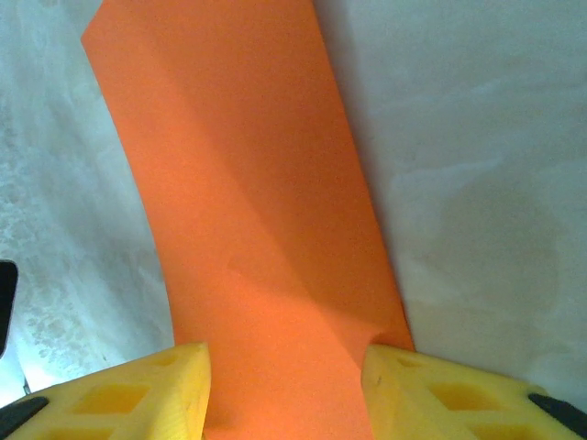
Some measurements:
is the spot at pixel (x=129, y=16) nearer to camera compared to the spot at pixel (x=468, y=233) Answer: No
Compute the depth of the spot at pixel (x=448, y=168) in camera coordinates. I need it in centimeters. Answer: 6.7
What's the additional depth of the spot at pixel (x=59, y=300) compared with the spot at pixel (x=190, y=206), in centimeters? Answer: 15.6
Camera-to-spot at pixel (x=530, y=258) range, in centimeters? Answer: 6.2
